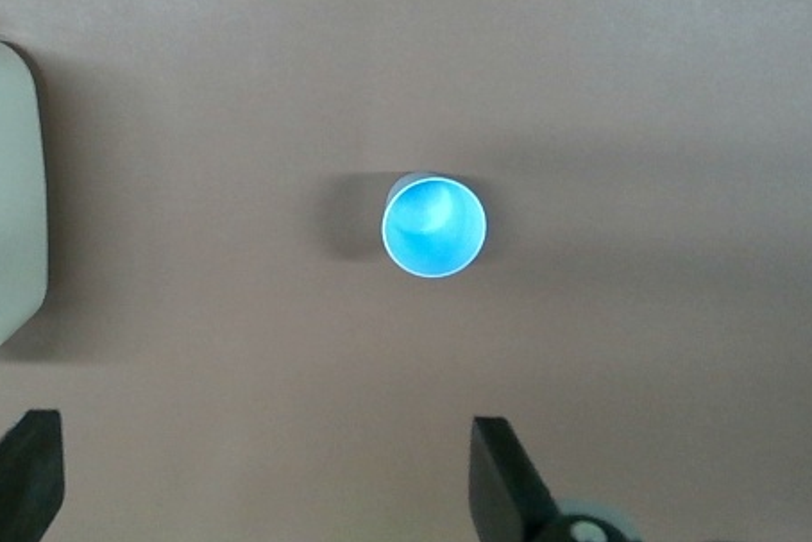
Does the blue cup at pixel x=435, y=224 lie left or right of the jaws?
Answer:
right
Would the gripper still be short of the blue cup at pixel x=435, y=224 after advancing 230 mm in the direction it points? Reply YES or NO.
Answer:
YES
